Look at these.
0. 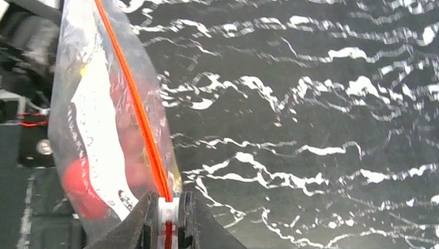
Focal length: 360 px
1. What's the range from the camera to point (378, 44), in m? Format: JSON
{"result_m": 0.54}
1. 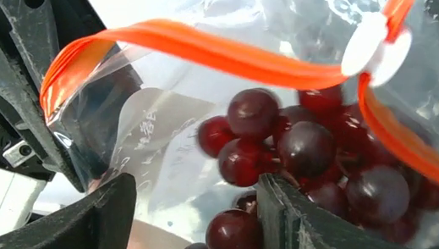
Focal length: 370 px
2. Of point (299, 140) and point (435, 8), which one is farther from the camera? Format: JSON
{"result": "point (435, 8)"}
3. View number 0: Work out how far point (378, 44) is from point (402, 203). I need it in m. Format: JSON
{"result_m": 0.23}
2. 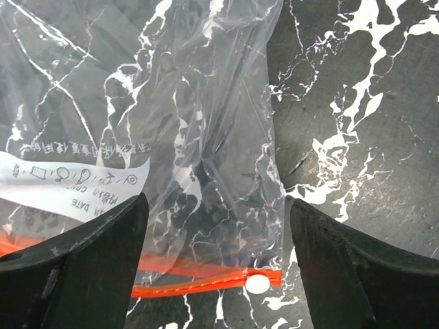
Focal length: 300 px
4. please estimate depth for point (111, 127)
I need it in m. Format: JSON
{"result_m": 0.20}
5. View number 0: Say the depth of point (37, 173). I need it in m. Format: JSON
{"result_m": 0.42}
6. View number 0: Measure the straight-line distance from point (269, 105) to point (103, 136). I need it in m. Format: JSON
{"result_m": 0.30}
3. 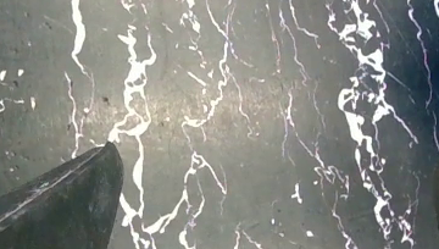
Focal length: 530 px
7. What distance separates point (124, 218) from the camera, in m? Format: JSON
{"result_m": 0.40}
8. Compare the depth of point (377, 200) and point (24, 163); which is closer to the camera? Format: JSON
{"result": "point (24, 163)"}
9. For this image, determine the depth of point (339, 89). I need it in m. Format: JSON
{"result_m": 0.47}
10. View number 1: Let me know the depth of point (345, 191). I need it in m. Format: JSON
{"result_m": 0.13}
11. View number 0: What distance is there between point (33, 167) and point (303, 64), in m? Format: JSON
{"result_m": 0.38}
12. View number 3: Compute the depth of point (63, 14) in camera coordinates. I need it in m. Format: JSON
{"result_m": 0.41}
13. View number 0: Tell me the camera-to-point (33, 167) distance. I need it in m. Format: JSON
{"result_m": 0.42}
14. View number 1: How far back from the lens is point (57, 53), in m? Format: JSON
{"result_m": 0.14}
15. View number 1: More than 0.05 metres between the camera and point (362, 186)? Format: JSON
{"result": true}
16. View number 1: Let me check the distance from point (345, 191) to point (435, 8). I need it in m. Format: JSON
{"result_m": 0.32}
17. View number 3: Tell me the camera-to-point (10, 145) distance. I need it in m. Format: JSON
{"result_m": 0.39}
